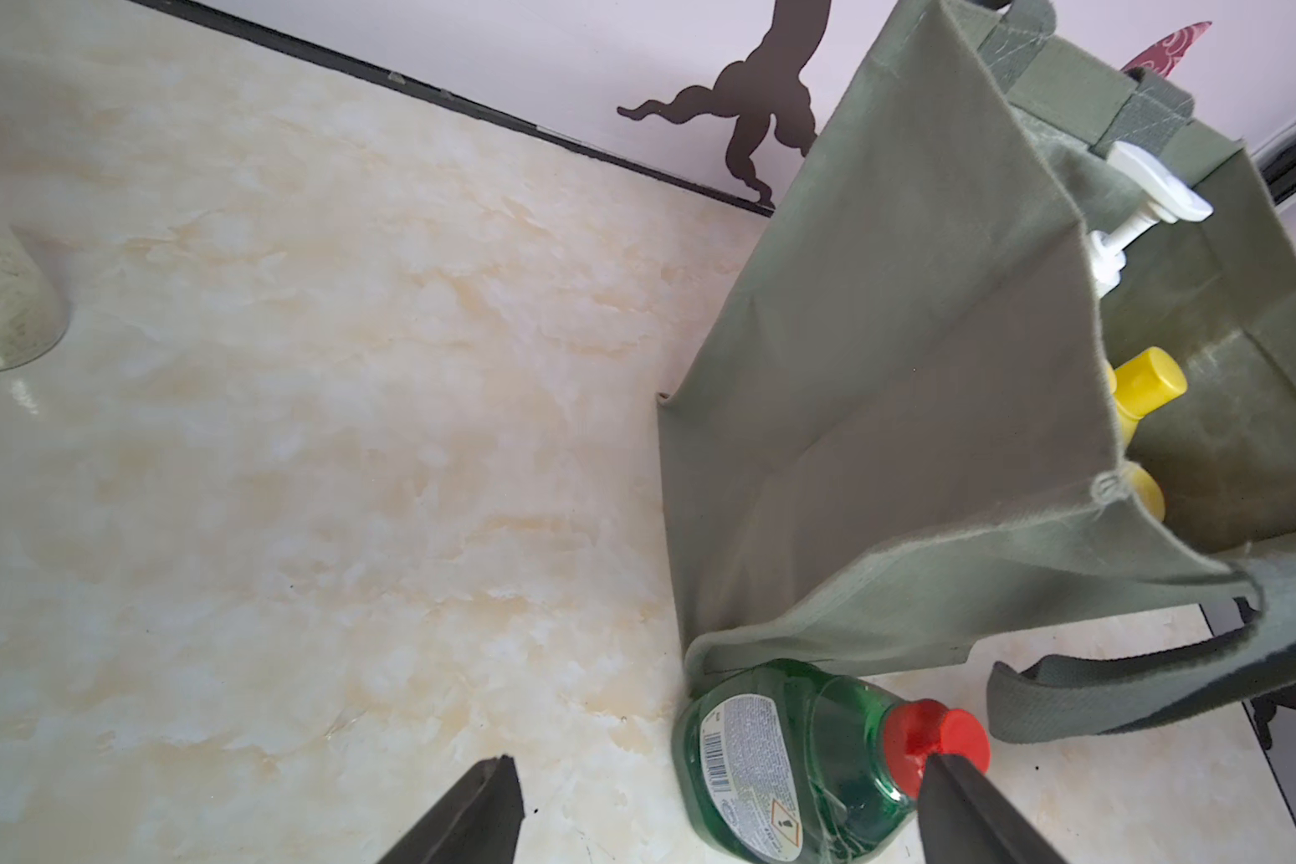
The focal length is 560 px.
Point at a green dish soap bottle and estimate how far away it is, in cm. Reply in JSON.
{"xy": [801, 751], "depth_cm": 22.9}
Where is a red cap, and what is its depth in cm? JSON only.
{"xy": [923, 730], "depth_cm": 18.5}
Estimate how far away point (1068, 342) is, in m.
0.156
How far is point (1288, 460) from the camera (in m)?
0.275
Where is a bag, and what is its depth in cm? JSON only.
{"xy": [912, 273], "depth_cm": 22.2}
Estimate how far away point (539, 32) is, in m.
0.481
